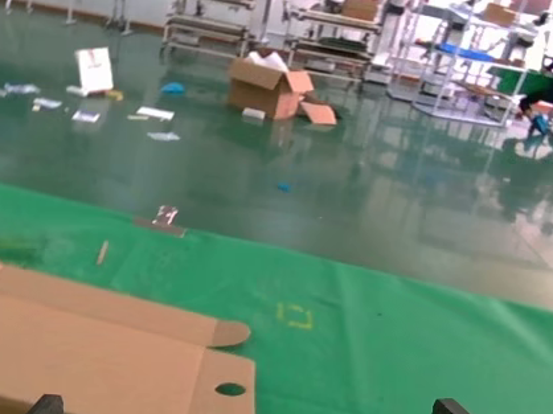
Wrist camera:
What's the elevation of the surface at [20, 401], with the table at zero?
47 mm
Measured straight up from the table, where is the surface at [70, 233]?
0 mm
